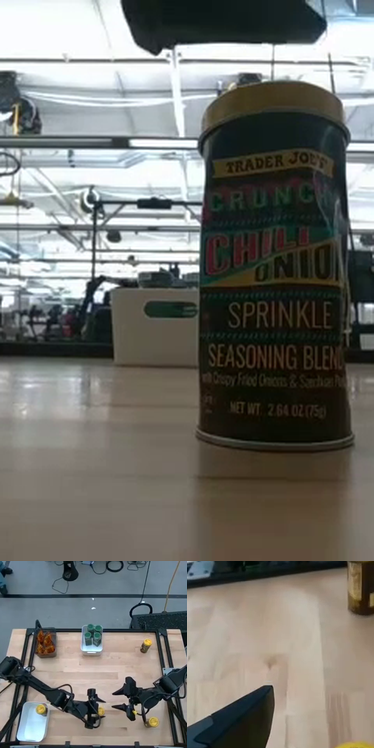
> Tell me the distance from the viewpoint to point [199, 725]. I need it in centimeters.
around 7.3 centimeters
> Tell me the distance from the viewpoint to point [354, 635]. I need it in centimeters.
around 33.7 centimeters
> Tell me the distance from the viewpoint to point [274, 631]. I need it in centimeters.
around 38.2 centimeters
> Tell me the distance from the viewpoint to point [309, 579]. I need it in centimeters.
around 45.7 centimeters
> Tell me the distance from the viewpoint to point [295, 723]. I need it in centimeters.
around 27.2 centimeters
> Tell me the distance from the viewpoint to point [320, 591]. I need it in centimeters.
around 42.3 centimeters
> Is point [211, 611] nearer than 60 centimeters to the camera or not? Yes or no?
yes
> How far are point [295, 723] and point [274, 631] from each other? I need it in centimeters.
around 16.2 centimeters
